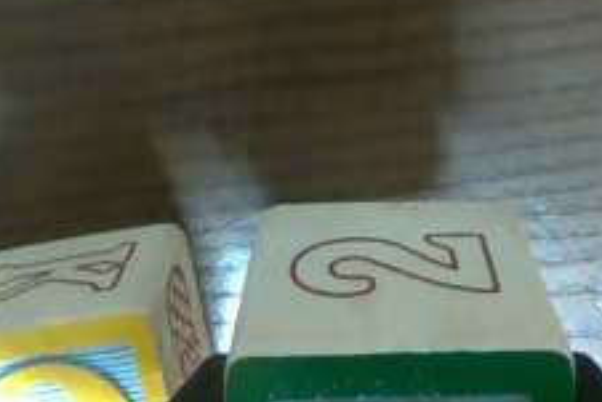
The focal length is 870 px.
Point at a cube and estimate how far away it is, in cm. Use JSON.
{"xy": [51, 358], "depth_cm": 10.0}
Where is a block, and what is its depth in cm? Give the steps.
Position in the image: (403, 376)
Edges: (227, 392), (571, 392)
Span in the image = 571 - 227 = 344 px
True span: about 2.9 cm
Depth = focal length * true span / span in the image = 870 * 2.9 / 344 = 7.3 cm
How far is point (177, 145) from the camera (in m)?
0.13
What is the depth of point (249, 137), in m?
0.13
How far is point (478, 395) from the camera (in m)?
0.07
